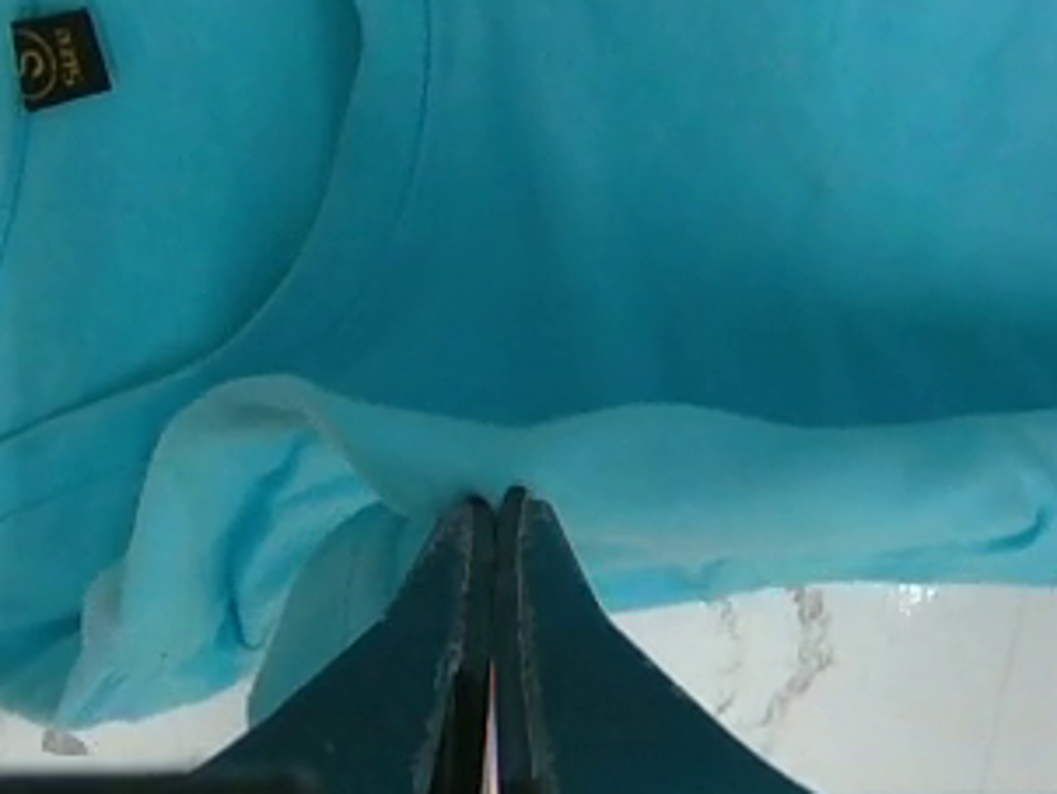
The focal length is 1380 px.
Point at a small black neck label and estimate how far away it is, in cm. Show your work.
Position in the image: (57, 50)
Edges: (47, 16), (69, 101)
Size in pixels = √((69 − 47)² + (101 − 16)²) = 88 px
True size ≈ 1.6 cm
Depth = focal length × true size / size in pixels = 1380 × 1.6 / 88 = 25.1 cm
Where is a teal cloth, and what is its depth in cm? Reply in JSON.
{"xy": [820, 50], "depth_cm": 29.3}
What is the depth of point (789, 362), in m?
0.313
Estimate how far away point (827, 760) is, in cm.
35.5
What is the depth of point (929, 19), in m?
0.297
